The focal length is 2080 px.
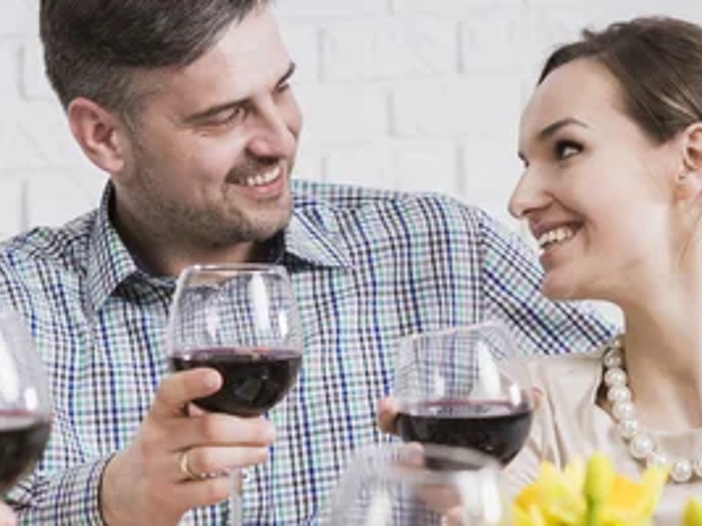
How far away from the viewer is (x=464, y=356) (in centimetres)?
178

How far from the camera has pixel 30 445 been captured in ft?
5.19

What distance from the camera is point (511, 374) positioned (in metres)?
1.78

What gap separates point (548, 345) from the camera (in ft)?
8.73

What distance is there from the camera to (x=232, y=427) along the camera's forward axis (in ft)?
5.99

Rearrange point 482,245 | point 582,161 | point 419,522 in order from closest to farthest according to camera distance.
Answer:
1. point 419,522
2. point 582,161
3. point 482,245

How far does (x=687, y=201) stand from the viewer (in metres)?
2.32

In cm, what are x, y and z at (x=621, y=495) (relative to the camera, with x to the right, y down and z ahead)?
(18, 15, 137)

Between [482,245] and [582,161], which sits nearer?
[582,161]

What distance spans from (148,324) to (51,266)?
0.15 meters

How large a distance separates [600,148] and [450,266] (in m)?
0.43

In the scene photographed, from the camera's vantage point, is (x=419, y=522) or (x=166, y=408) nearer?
(x=419, y=522)

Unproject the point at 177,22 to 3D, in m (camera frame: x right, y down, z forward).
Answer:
(-0.22, -0.30, 2.58)

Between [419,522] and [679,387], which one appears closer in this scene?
[419,522]

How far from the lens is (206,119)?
2.62m

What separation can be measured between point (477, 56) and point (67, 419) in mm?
924

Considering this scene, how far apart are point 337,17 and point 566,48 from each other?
0.68 m

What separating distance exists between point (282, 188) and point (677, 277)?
551 millimetres

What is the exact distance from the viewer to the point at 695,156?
7.54 feet

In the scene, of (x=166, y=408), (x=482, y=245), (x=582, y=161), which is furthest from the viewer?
(x=482, y=245)

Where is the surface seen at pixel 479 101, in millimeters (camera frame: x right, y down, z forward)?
(191, -240, 3088)

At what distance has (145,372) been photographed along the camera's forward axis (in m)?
2.56

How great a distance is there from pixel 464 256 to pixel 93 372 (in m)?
0.50
